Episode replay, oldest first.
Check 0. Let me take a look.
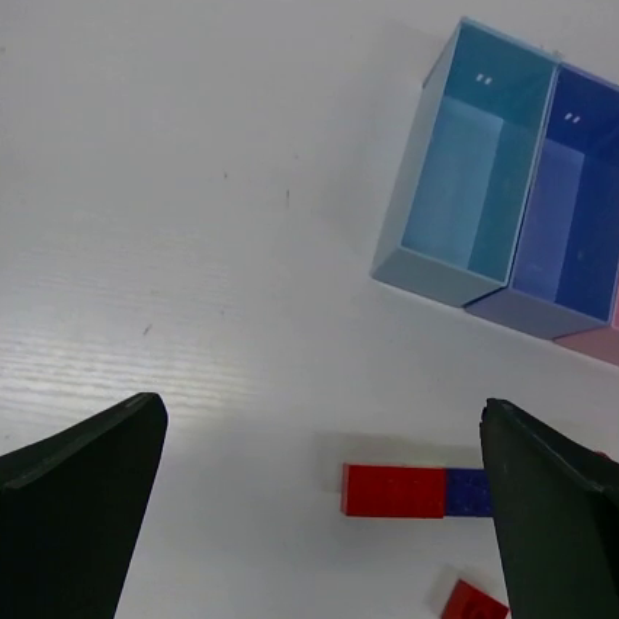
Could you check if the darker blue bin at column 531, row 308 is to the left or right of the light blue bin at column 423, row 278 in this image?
right
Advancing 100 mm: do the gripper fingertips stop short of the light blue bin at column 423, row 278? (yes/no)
yes
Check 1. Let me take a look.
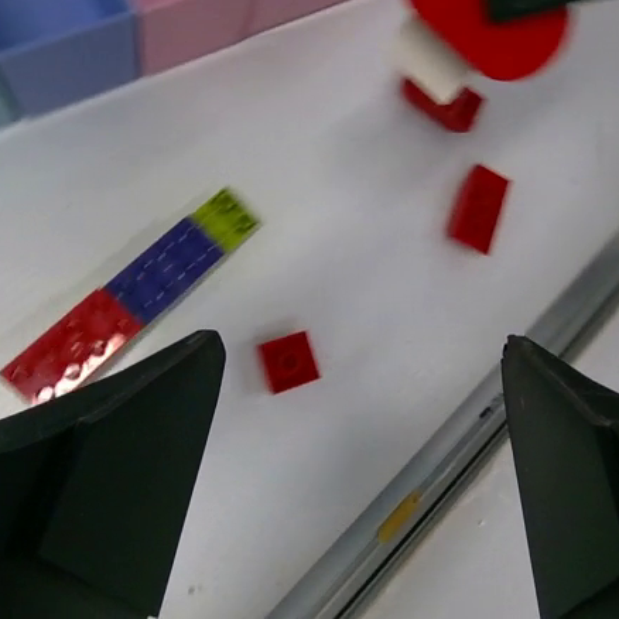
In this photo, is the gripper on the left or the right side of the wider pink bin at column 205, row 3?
right
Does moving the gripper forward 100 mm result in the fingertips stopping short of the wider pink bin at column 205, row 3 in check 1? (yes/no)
yes
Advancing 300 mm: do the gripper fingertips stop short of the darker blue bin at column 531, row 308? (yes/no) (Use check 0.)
no
